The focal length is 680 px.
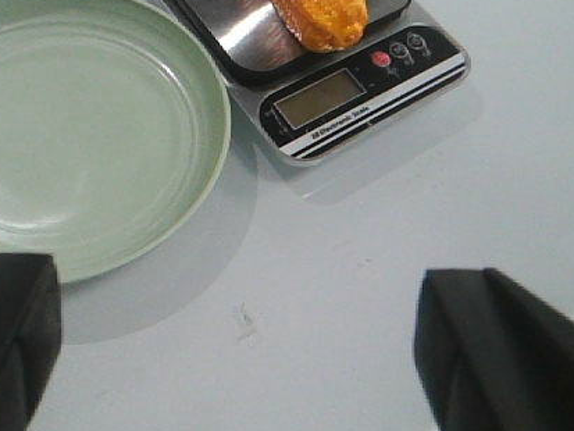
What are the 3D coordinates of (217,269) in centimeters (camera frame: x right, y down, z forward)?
(-3.7, 2.9, 36.8)

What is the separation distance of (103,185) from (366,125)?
154 millimetres

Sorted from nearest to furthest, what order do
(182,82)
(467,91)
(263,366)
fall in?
(263,366) → (182,82) → (467,91)

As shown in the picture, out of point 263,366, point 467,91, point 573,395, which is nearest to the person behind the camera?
point 573,395

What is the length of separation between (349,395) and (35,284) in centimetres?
27.2

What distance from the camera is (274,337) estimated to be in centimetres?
35.7

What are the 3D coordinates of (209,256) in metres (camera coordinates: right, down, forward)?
(-0.042, 0.022, 0.371)

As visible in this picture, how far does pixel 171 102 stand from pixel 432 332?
322mm

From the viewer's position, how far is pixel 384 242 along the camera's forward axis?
390 millimetres

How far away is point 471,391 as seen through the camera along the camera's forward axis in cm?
9.1

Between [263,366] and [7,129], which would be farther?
[7,129]

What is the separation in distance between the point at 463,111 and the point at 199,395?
24.2 cm

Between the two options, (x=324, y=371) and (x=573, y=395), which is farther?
(x=324, y=371)

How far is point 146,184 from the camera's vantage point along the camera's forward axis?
14.79 inches

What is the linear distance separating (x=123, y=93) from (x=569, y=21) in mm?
322

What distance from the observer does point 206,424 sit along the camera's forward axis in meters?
0.334

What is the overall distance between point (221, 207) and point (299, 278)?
0.193ft

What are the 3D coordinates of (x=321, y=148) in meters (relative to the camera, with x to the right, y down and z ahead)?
(0.020, -0.038, 0.384)

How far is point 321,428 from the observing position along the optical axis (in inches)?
13.43

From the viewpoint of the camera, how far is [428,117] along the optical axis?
0.436 metres

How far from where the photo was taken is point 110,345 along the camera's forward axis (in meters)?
0.343

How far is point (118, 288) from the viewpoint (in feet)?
1.165

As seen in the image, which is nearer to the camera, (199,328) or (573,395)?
(573,395)
